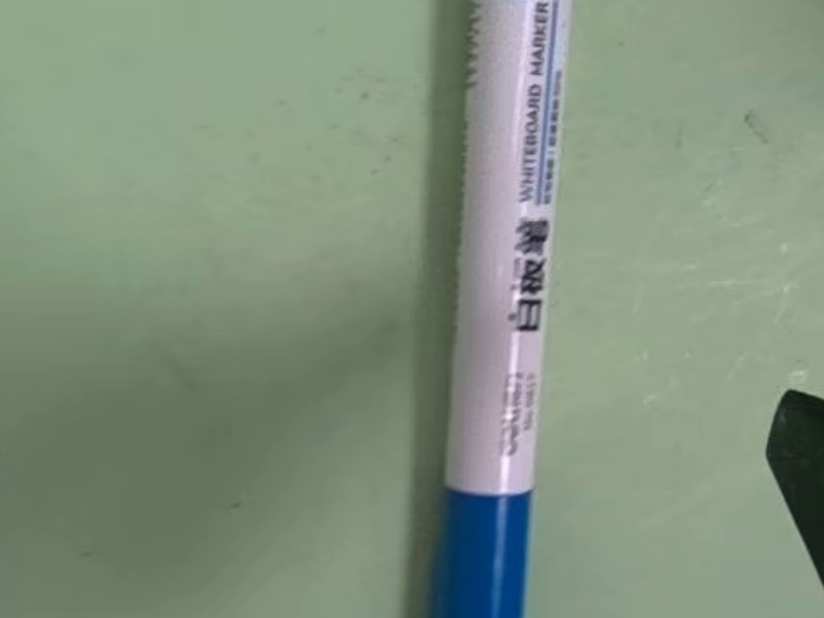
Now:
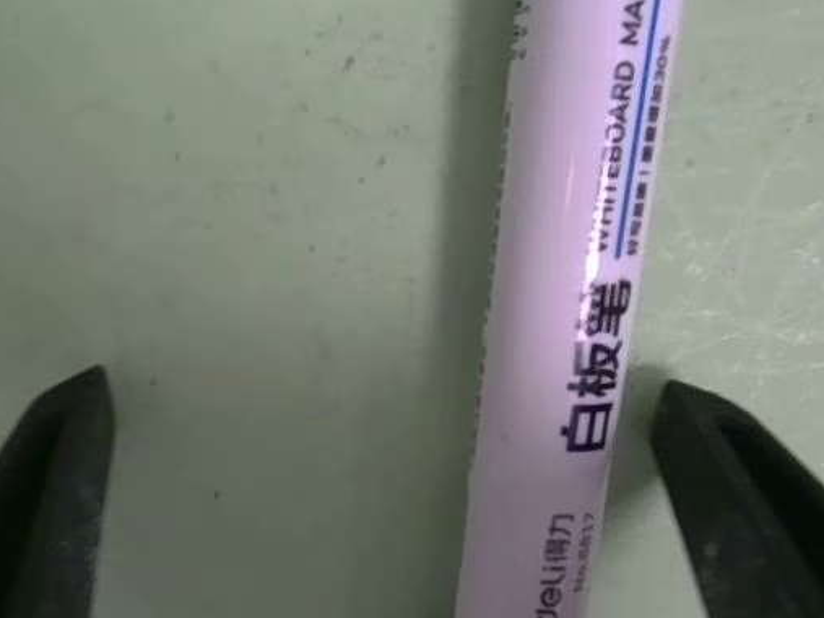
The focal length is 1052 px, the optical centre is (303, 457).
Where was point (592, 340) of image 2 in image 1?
[526, 257]
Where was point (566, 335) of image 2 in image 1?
[509, 254]
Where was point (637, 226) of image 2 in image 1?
[549, 186]
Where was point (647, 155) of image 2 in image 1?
[552, 142]
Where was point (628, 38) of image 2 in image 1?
[535, 71]
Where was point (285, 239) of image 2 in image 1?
[325, 210]
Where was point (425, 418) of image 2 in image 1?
[419, 329]
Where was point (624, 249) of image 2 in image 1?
[542, 200]
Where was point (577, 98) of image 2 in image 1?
[507, 107]
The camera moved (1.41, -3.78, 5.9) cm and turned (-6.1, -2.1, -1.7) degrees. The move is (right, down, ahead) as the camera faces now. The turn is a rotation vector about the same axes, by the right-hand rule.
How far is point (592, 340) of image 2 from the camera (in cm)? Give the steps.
Match in image 1: (526, 257)
Lens distortion: small
With the camera's turn undone = (526, 257) rotated by (6.1, 2.1, 1.7) degrees = (581, 143)
Parallax in y = 143 − 340 = -197 px
Pixels from centre = 143 − 457 = -314 px
Depth = (focal length × move down − pixels from centre × move ahead) ÷ parallax = (1052 × (-3.78) − (-314) × 5.9) ÷ (-197) = (-3976.56 − (-1852.6)) ÷ (-197) = -2123.96 ÷ (-197) = 10.8 cm
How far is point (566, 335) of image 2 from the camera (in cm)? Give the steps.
Match in image 1: (509, 254)
Lens distortion: small
With the camera's turn undone = (509, 254) rotated by (6.1, 2.1, 1.7) degrees = (563, 140)
Parallax in y = 140 − 335 = -195 px
Pixels from centre = 140 − 457 = -317 px
Depth = (focal length × move down − pixels from centre × move ahead) ÷ parallax = (1052 × (-3.78) − (-317) × 5.9) ÷ (-195) = (-3976.56 − (-1870.3)) ÷ (-195) = -2106.26 ÷ (-195) = 10.8 cm
